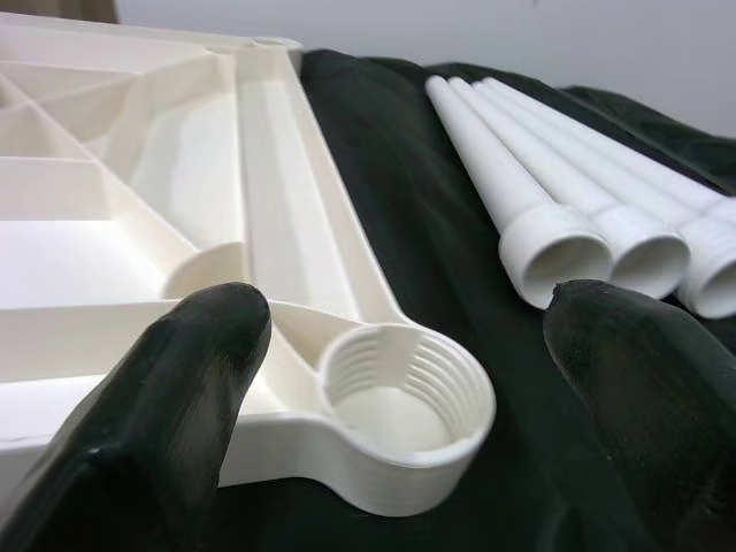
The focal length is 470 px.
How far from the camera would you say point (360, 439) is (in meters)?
0.124

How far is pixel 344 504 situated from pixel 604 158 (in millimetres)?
281

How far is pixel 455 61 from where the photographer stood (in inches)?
25.05

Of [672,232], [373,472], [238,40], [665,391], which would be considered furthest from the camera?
[238,40]

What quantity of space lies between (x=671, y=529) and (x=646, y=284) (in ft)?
0.616

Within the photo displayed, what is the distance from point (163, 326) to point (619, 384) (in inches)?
2.93

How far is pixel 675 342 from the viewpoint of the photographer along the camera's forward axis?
6.7 cm

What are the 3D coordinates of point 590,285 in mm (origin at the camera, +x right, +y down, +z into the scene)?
(43, 2, 92)

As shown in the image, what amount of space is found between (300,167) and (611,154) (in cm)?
21.2

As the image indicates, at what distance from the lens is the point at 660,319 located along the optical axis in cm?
7.2

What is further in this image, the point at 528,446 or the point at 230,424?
the point at 528,446

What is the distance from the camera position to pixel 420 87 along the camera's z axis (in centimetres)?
50.6

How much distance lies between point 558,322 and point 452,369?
0.212 feet

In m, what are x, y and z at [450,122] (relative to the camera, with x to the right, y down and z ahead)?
(0.062, -0.127, 0.383)

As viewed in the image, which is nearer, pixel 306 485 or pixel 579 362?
pixel 579 362

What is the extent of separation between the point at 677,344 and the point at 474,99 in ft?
1.239

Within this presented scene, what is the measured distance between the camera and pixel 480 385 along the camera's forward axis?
147 millimetres

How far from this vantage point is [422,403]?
0.532 ft

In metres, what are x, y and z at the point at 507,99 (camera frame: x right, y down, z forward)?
(0.120, -0.159, 0.418)

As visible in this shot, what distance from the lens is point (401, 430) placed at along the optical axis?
0.497 ft

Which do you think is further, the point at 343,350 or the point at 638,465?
the point at 343,350

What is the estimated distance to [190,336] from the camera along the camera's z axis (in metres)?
0.071

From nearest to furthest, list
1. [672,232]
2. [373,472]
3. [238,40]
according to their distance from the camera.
[373,472] < [672,232] < [238,40]
